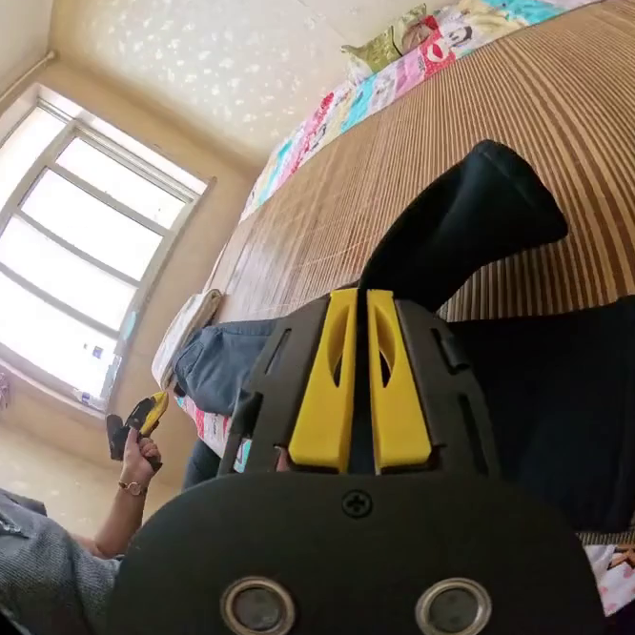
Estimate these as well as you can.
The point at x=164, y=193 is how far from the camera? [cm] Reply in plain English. The point at x=164, y=193 appears at a camera distance of 195.4 cm.
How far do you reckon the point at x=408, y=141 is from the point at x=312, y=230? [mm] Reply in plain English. distance from the point at x=408, y=141 to the point at x=312, y=230 is roughly 291 mm
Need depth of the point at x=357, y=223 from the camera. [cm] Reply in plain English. The camera sees the point at x=357, y=223 at a depth of 45.9 cm.
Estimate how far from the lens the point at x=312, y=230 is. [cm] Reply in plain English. The camera is separated from the point at x=312, y=230 by 60.0 cm.
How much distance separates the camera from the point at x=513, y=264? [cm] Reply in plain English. The point at x=513, y=264 has a depth from the camera of 19.9 cm.
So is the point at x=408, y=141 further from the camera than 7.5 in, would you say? Yes
